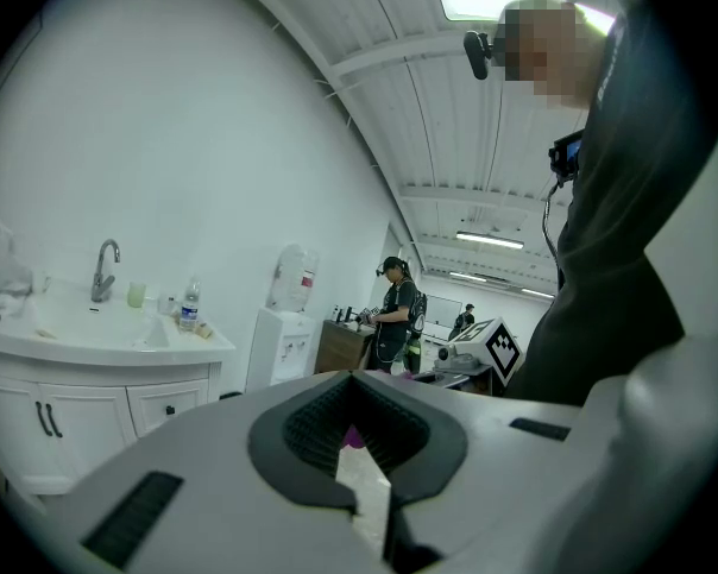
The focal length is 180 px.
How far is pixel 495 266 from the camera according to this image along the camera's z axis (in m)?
4.12

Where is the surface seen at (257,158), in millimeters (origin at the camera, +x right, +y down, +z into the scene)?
(-638, -816, 890)

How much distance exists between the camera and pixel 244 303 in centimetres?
105.2

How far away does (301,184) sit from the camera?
125.7 cm

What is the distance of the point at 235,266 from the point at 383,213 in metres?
2.34

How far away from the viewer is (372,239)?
255.4cm

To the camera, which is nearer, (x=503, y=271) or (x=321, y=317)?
(x=321, y=317)

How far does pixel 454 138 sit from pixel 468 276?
3510 millimetres

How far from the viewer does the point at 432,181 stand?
7.853ft

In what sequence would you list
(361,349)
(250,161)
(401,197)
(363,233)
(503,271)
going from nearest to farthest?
1. (250,161)
2. (361,349)
3. (363,233)
4. (401,197)
5. (503,271)

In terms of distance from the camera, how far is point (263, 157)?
0.92 metres

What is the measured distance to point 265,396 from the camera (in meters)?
0.07

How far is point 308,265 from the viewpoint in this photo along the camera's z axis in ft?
3.93

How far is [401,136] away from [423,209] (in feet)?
5.32

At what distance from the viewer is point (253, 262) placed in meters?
1.06

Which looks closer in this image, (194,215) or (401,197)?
(194,215)

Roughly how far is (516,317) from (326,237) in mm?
5233

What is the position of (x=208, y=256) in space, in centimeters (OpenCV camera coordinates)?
(-82.4, -16.8, 79.8)

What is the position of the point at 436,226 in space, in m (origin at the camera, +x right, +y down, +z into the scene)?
(1.691, -1.307, 3.616)

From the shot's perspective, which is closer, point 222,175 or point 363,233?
point 222,175

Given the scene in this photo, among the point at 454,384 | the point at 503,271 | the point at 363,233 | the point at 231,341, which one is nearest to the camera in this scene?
the point at 454,384

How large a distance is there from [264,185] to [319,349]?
5.457 feet

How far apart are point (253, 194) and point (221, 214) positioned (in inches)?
9.86
